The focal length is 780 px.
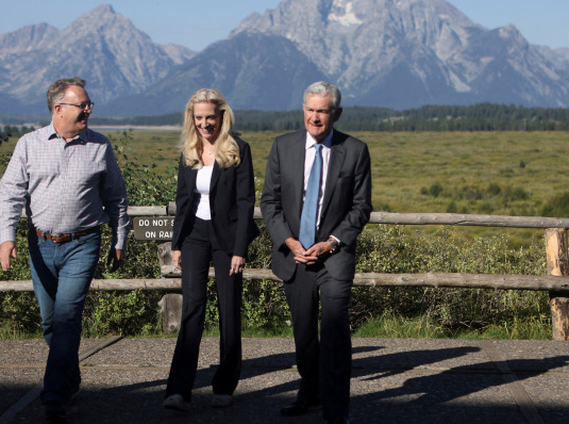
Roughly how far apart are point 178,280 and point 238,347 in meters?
1.99

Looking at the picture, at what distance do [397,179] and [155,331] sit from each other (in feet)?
154

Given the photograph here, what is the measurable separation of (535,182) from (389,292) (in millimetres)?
44005

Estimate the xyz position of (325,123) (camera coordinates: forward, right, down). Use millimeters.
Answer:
(4129, 220, -471)

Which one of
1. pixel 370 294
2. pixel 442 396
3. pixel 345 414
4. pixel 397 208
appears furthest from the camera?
pixel 397 208

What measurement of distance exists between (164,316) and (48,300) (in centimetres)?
226

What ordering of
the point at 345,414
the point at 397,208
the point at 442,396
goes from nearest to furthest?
the point at 345,414
the point at 442,396
the point at 397,208

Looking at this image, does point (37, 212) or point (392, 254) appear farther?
point (392, 254)

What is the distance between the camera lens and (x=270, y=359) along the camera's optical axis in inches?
225

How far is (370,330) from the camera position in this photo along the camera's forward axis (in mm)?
6882

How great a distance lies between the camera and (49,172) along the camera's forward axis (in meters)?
4.28

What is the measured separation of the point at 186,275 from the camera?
446 cm

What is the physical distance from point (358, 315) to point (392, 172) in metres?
53.4

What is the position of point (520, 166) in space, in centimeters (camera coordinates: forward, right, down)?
(6314, 1902, -365)

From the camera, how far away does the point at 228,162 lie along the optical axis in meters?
4.34

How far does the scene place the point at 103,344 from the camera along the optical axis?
20.0 ft

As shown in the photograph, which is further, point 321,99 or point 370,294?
point 370,294

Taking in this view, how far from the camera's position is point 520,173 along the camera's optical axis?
187ft

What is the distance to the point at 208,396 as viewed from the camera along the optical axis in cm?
478

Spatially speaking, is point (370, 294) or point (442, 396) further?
point (370, 294)

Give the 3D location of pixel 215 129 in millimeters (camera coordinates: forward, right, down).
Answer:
(4383, -390, -465)

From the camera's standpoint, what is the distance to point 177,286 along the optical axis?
6.43 metres

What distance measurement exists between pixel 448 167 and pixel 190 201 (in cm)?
6202
